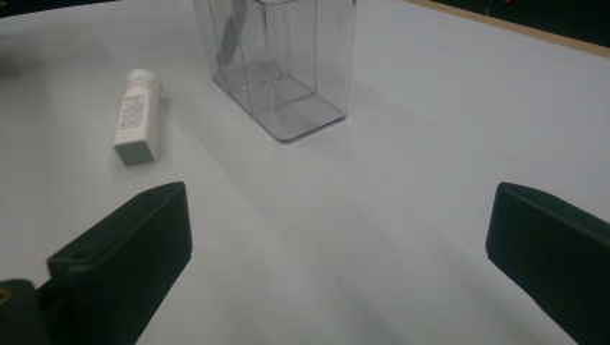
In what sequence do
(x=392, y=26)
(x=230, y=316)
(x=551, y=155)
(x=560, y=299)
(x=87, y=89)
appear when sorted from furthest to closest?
(x=392, y=26) → (x=87, y=89) → (x=551, y=155) → (x=230, y=316) → (x=560, y=299)

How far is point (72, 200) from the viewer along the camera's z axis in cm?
17.4

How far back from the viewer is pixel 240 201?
17.2 centimetres

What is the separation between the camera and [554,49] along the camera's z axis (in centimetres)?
32.0

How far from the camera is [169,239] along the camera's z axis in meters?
0.069

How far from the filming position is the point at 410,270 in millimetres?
141

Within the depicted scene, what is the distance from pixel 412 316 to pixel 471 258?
4.4 cm

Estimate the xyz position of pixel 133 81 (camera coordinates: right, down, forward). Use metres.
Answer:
(-0.125, -0.067, 0.226)

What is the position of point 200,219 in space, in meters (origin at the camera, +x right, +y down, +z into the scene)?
(-0.054, 0.024, 0.164)

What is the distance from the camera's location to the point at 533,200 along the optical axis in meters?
0.077

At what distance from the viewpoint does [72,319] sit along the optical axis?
0.048 metres

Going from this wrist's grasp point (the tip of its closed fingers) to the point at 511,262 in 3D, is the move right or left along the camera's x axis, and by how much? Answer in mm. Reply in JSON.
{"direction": "right", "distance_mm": 47}

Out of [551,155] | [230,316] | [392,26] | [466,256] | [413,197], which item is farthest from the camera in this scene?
[392,26]

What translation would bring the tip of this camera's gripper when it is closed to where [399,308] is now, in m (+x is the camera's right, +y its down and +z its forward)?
(0.030, 0.048, 0.016)

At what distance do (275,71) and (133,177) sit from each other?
0.106 metres

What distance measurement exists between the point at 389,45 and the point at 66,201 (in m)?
0.316

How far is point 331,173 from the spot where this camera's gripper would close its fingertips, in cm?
7.8

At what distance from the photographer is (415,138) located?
0.705 feet

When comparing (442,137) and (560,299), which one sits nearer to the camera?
(560,299)

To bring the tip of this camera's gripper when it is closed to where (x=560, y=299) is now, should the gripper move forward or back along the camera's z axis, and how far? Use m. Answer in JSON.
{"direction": "back", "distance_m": 0.041}

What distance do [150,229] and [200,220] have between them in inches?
4.08

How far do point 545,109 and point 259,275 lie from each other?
9.91 inches

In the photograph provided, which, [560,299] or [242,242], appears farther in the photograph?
[242,242]

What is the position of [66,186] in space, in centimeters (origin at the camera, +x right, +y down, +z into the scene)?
(-13.9, 0.8, 18.2)

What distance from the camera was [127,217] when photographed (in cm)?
6.2

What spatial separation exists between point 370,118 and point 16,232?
22.1 centimetres
